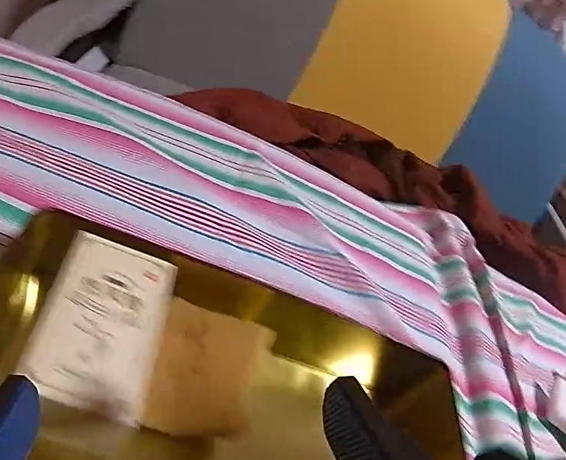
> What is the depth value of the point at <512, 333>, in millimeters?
481 millimeters
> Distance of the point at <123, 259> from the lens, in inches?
8.7 inches
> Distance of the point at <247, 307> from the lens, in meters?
0.262 meters
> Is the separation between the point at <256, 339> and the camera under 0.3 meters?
yep
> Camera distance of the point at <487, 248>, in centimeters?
77.0 centimeters
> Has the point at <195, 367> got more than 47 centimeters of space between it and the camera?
nope
